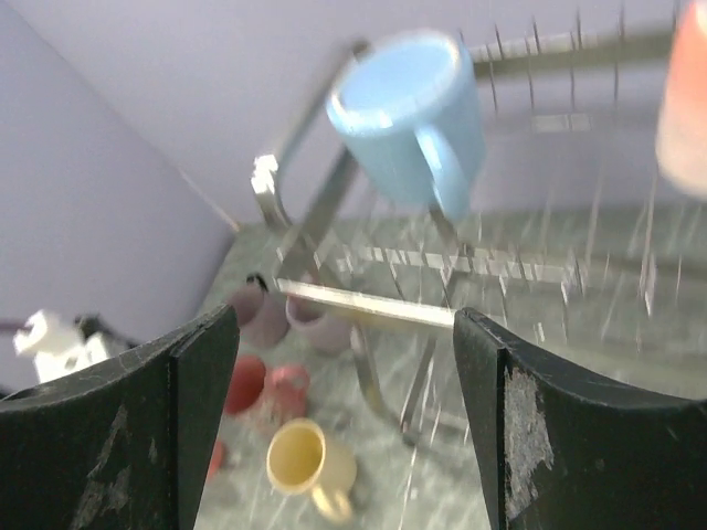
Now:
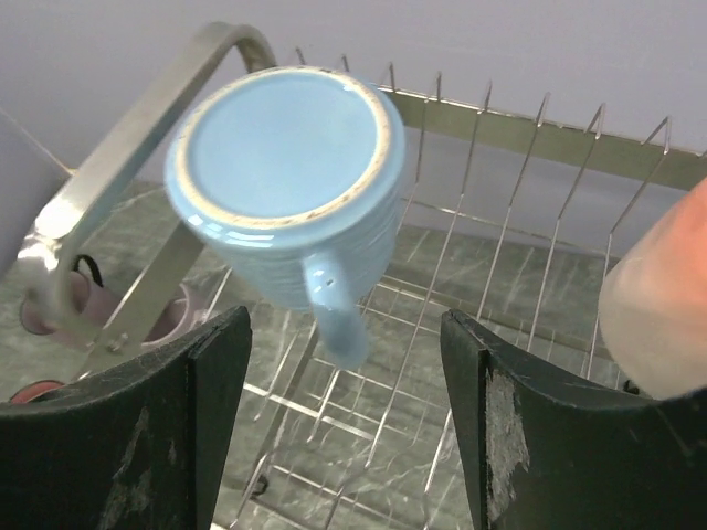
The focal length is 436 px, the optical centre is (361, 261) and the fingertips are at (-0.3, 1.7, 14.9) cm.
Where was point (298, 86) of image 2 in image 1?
[401, 51]
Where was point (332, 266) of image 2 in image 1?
[436, 134]
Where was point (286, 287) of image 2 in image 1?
[410, 173]
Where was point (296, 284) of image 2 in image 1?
[416, 167]
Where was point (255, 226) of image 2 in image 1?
[383, 117]
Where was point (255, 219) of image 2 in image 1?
[383, 112]
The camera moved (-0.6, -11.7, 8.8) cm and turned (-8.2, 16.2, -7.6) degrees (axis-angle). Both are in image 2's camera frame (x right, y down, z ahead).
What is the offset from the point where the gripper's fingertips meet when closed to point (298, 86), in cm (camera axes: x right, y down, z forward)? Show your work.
Match in image 1: (401, 51)
Lens distortion: small
Corrected for the turn = (401, 51) rotated by (8.2, -16.2, 7.6) degrees = (310, -34)
Disparity in y = -34 - 86 = -120 px
Pixels from centre = -34 - 261 = -295 px
Depth = (focal length * move down - pixels from centre * move ahead) / disparity = (436 * (-11.7) - (-295) * 8.8) / (-120) = (-5101.2 - (-2596)) / (-120) = -2505.2 / (-120) = 20.9 cm
Right of the camera = (x - centre x) * depth / focal length = (298 - 361) * 20.9 / 436 = -3.0 cm
Down from the camera = (y - centre y) * depth / focal length = (86 - 261) * 20.9 / 436 = -8.4 cm
From the fingertips = (right, down, depth) - fingertips = (-3.0, -8.4, 20.9) - (-0.3, 1.7, 14.9) = (-2.7, -10.1, 6.0) cm
Would closing now pinch that exact spot? no
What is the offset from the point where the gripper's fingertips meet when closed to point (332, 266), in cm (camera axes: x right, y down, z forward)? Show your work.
Match in image 1: (436, 134)
Lens distortion: small
Corrected for the turn = (436, 134) rotated by (8.2, -16.2, 7.6) degrees = (334, 68)
Disparity in y = 68 - 266 = -198 px
Pixels from centre = 68 - 261 = -193 px
Depth = (focal length * move down - pixels from centre * move ahead) / disparity = (436 * (-11.7) - (-193) * 8.8) / (-198) = (-5101.2 - (-1698.4)) / (-198) = -3402.8 / (-198) = 17.2 cm
Right of the camera = (x - centre x) * depth / focal length = (332 - 361) * 17.2 / 436 = -1.1 cm
Down from the camera = (y - centre y) * depth / focal length = (266 - 261) * 17.2 / 436 = 0.2 cm
From the fingertips = (right, down, depth) - fingertips = (-1.1, 0.2, 17.2) - (-0.3, 1.7, 14.9) = (-0.8, -1.5, 2.3) cm
Would closing now pinch that exact spot? no
